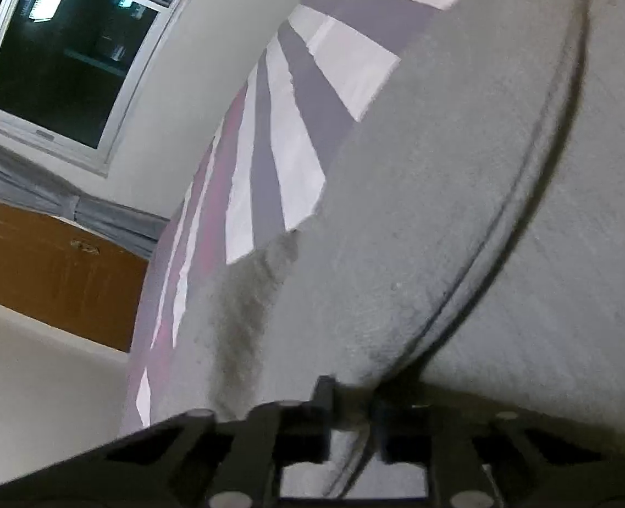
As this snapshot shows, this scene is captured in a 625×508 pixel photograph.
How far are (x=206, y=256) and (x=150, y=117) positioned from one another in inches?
62.05

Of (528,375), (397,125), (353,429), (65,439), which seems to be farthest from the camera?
(65,439)

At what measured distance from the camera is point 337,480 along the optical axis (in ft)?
0.42

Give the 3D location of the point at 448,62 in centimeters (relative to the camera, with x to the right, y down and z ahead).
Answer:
(5.6, -8.4, 15.5)

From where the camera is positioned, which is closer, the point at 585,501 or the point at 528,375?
the point at 585,501

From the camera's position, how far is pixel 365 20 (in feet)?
1.06

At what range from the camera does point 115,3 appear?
1.48 m

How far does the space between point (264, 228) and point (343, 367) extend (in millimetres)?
198

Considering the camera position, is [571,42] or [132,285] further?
[132,285]

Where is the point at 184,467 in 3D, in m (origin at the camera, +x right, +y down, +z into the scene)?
(-0.025, 0.039, 0.066)

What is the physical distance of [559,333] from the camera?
0.09m

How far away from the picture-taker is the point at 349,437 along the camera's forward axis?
5.00 inches

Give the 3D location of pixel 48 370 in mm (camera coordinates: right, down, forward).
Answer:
(-1731, 697, 2162)

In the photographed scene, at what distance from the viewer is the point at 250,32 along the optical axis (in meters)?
1.60

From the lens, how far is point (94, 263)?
2.15m

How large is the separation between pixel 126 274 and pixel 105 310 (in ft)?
1.16

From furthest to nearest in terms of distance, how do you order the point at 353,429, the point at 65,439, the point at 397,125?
the point at 65,439 > the point at 397,125 > the point at 353,429

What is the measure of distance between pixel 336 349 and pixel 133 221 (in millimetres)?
2024

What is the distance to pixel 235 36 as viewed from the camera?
1.60 metres

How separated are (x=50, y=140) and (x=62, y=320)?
120.5cm

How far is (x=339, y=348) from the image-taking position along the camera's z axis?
14.9 cm

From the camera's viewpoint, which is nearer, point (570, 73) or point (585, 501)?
point (585, 501)

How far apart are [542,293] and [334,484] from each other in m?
0.10
